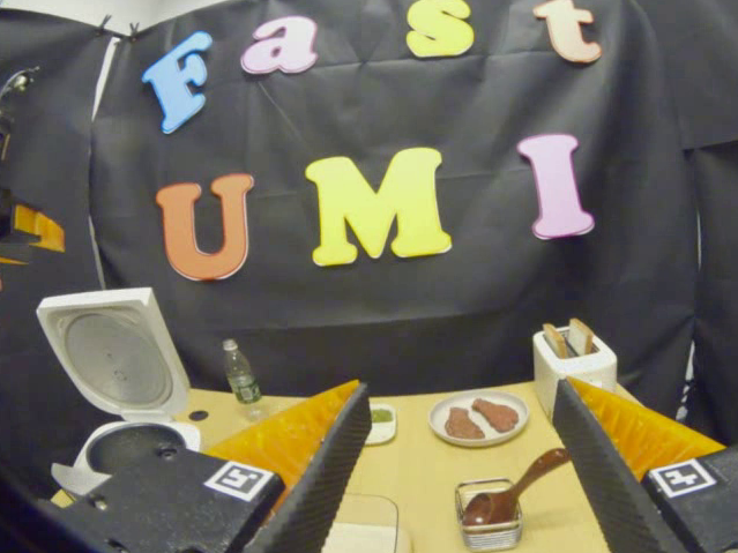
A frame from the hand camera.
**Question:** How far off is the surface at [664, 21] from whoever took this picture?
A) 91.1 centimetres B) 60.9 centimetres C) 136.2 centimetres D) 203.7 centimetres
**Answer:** B)

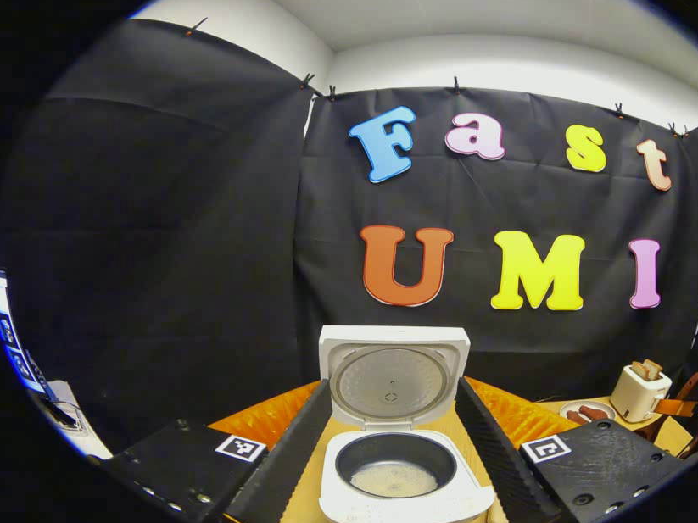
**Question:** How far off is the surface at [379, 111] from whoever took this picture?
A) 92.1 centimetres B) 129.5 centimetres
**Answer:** A)

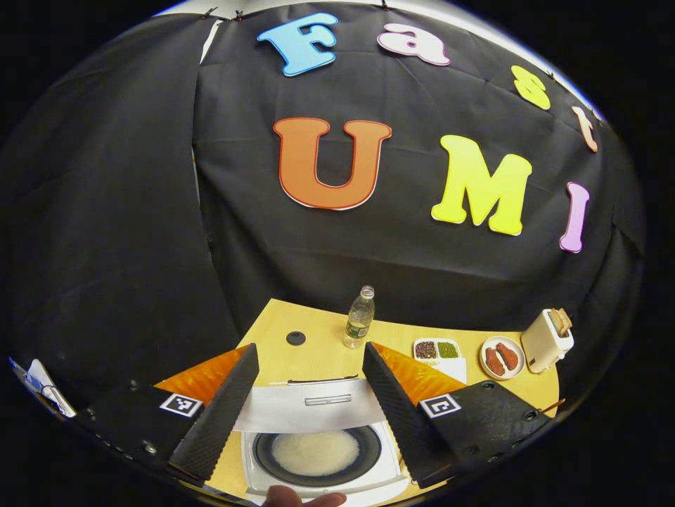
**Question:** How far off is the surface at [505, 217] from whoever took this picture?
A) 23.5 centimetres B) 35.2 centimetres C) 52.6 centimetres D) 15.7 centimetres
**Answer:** C)

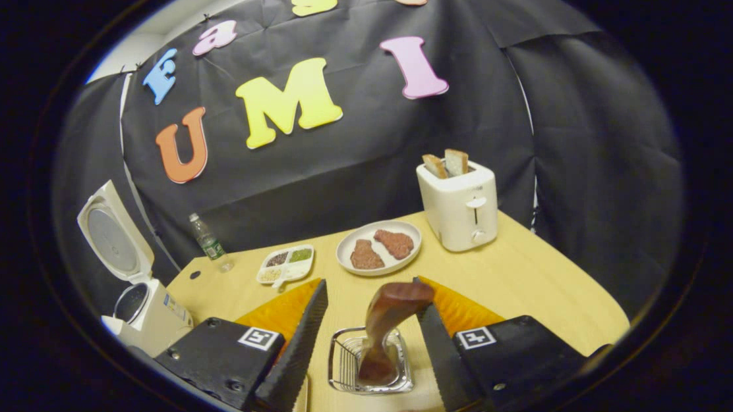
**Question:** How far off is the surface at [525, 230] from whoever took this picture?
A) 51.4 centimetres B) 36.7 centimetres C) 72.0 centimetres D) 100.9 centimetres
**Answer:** B)

